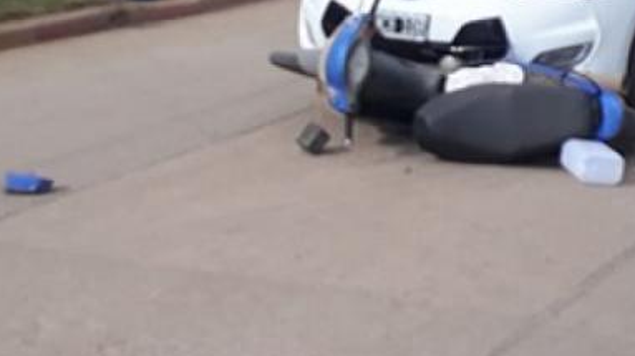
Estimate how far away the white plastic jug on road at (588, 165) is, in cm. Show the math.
Endpoints: (559, 162), (626, 162)
Actual span ≈ 31.5 cm
Span in pixels = 626 − 559 = 67 px
Focal length ≈ 1490 px
Distance from the camera = focal length × actual span / span in pixels = 1490 × 31.5 / 67 = 700.5 cm
